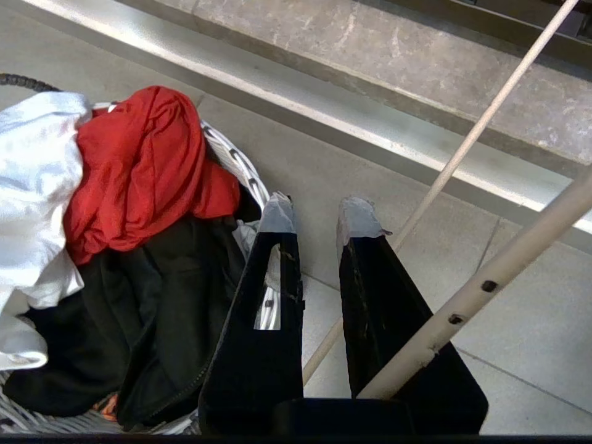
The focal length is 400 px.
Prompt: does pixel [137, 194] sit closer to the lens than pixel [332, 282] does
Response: yes

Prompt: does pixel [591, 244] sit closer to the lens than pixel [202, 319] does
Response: no

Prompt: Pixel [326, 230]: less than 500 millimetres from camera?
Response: no

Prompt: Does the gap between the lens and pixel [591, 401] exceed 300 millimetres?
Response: yes

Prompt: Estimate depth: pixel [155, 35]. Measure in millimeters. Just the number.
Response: 685

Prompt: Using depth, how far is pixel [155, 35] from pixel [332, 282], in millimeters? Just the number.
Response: 530

